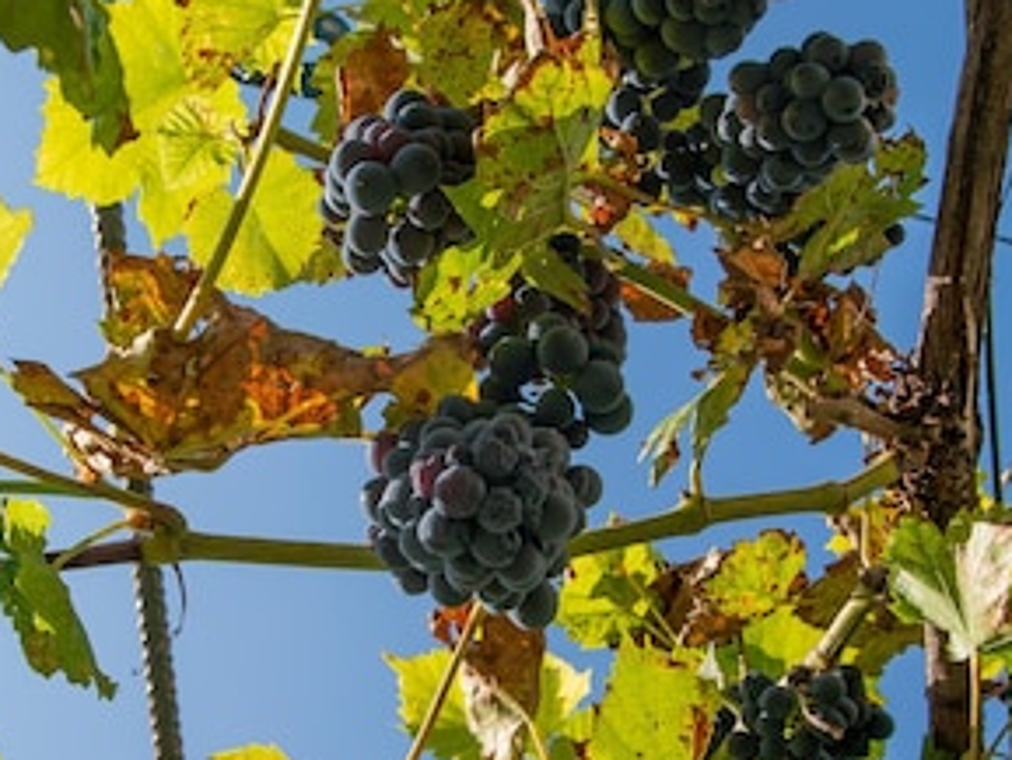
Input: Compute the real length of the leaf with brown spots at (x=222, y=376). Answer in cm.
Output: Around 13.2 centimetres, longest side.
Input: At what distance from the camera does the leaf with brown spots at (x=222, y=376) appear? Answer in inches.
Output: Estimated at 33.3 inches.
